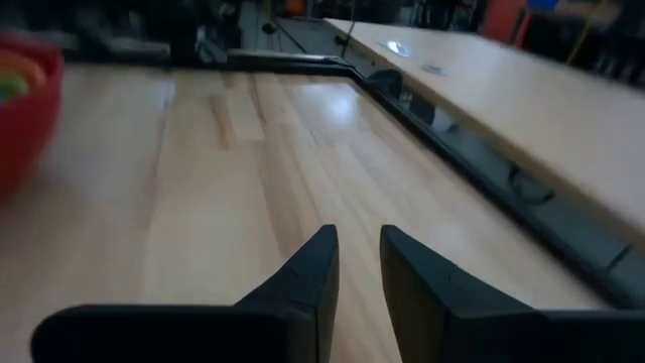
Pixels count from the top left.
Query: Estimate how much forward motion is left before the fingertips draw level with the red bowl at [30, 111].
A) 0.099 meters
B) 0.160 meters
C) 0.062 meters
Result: B)
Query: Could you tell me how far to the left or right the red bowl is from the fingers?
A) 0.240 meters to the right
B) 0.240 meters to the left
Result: B)
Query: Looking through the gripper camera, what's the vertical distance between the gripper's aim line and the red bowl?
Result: 0.019 meters up
